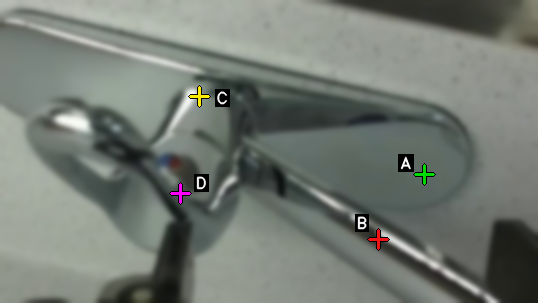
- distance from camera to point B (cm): 21.3
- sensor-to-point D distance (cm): 18.9
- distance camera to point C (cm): 26.1
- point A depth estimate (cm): 28.2
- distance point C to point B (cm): 10.7
